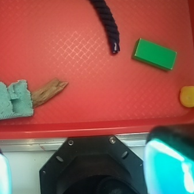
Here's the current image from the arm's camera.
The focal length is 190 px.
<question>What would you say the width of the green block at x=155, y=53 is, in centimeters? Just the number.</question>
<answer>3.5</answer>
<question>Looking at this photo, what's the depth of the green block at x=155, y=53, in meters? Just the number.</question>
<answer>0.300</answer>
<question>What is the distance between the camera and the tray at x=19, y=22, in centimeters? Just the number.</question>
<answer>30.9</answer>
